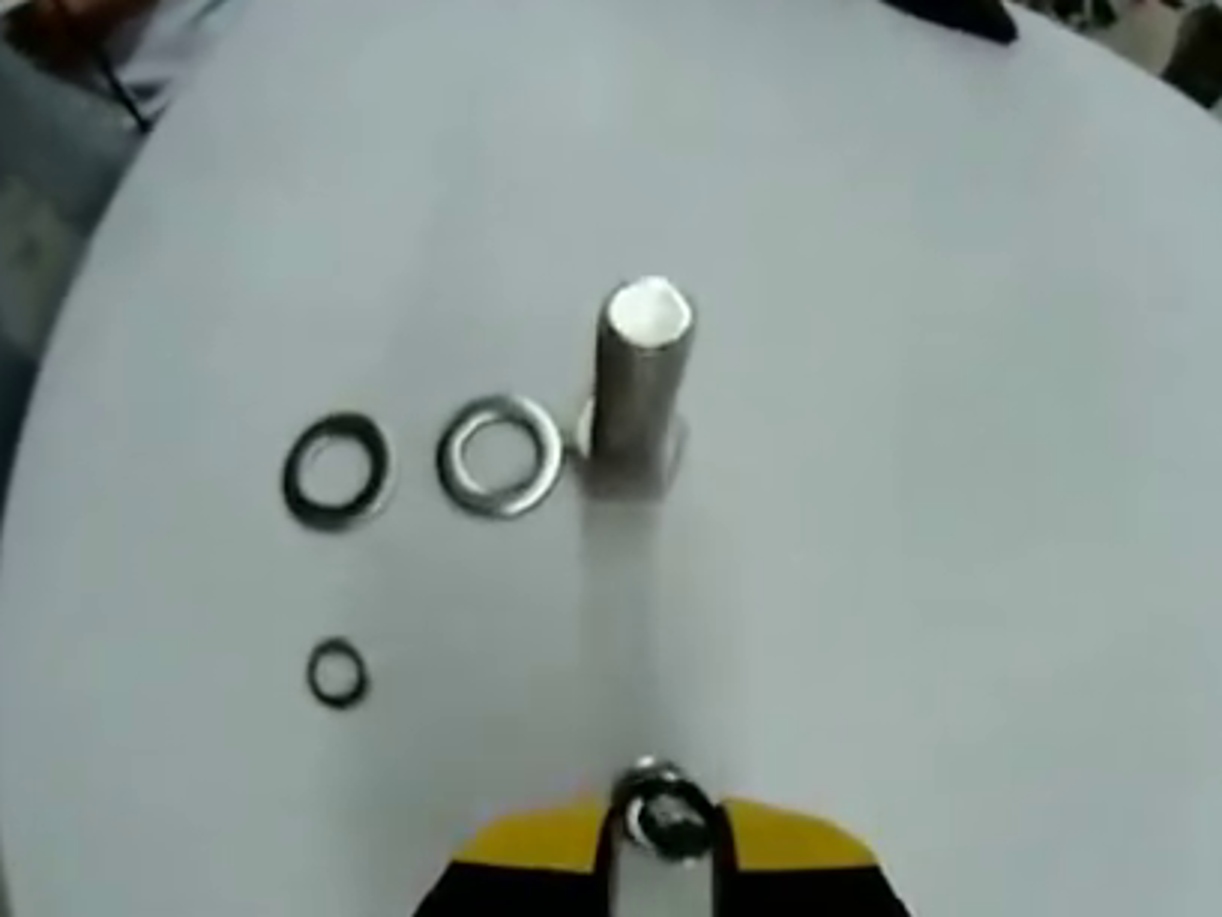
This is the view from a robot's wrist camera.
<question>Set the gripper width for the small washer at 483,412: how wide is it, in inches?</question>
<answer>1.4</answer>
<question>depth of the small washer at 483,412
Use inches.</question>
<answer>6.9</answer>
